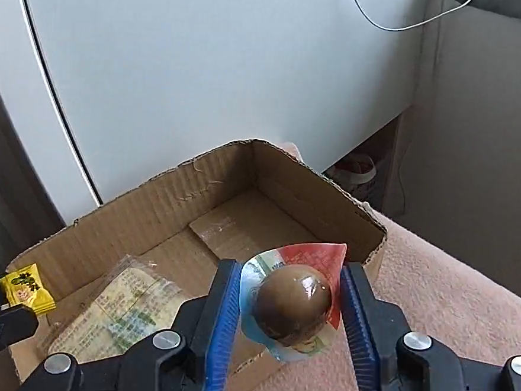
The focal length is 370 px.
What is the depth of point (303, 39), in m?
0.418
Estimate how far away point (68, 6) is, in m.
0.213
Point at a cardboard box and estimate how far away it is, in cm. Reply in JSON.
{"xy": [243, 198], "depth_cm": 35.4}
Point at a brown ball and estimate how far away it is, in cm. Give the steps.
Pixel: (295, 297)
Opposite edges: (270, 337), (315, 269)
Apparent size = sqrt((315 - 270)**2 + (337 - 269)**2) = 82 px
Actual size ~ 2.6 cm
Depth = focal length * actual size / apparent size = 370 * 2.6 / 82 = 11.7 cm
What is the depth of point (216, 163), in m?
0.326
